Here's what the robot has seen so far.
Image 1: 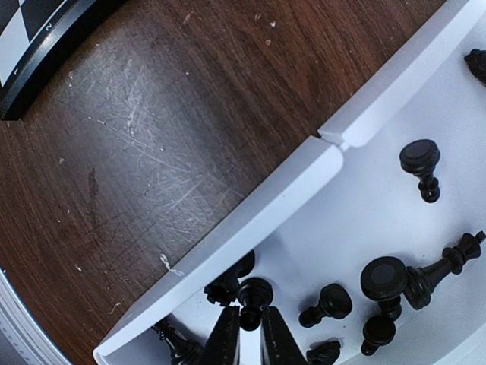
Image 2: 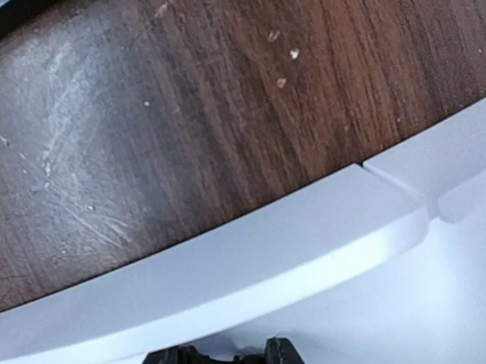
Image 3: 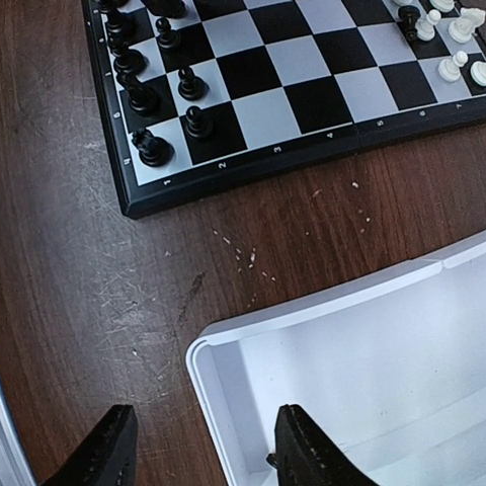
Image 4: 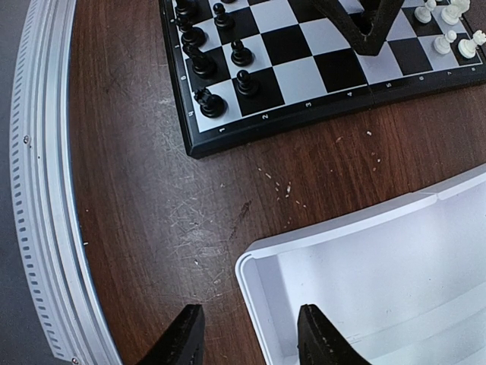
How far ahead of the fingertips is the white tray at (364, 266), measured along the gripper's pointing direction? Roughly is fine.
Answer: about 7 cm
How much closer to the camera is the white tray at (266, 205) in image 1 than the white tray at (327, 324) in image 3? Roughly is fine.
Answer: 12 cm
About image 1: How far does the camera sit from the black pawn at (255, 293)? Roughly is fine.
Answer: about 10 cm
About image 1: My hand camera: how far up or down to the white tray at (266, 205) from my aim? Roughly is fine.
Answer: 6 cm up
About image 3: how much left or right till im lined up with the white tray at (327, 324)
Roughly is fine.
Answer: 7 cm to the right
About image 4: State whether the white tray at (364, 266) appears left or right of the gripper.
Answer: right
